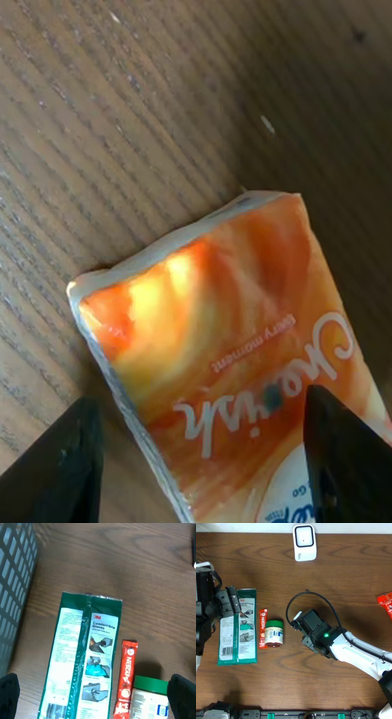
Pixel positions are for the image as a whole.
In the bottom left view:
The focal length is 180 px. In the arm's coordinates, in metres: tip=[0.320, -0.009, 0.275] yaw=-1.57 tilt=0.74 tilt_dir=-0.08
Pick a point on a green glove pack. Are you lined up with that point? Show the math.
Green glove pack: pixel (86, 654)
Going straight down, the gripper lands at: (80, 675)
Offset right in the image: about 0.010 m
Offset up in the image: about 0.042 m
Image right, in the arm's axes = (cos(yaw), sin(yaw)) = (cos(-1.57), sin(-1.57)) = (0.001, -1.000)
Image up, in the arm's axes = (-sin(yaw), cos(yaw)) = (1.000, 0.001)
Move = offset right * image right + offset up * image up = 0.010 * (0.001, -1.000) + 0.042 * (1.000, 0.001) = (0.042, -0.010) m
New position = tip + move = (0.320, -0.009) + (0.042, -0.010) = (0.362, -0.019) m
Distance to move = sqrt(0.042^2 + (-0.010)^2) = 0.043 m
Lined up (within 0.02 m)? 0.043 >= 0.02, so no
